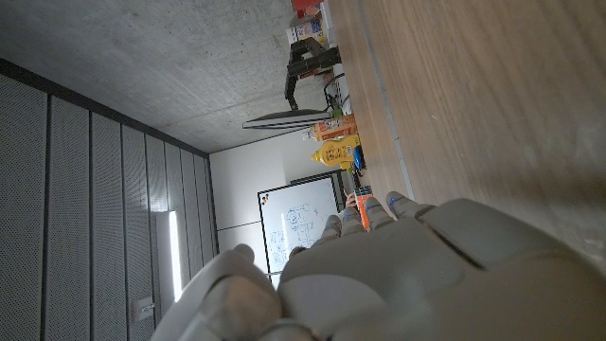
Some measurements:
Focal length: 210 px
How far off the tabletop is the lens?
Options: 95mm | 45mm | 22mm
95mm

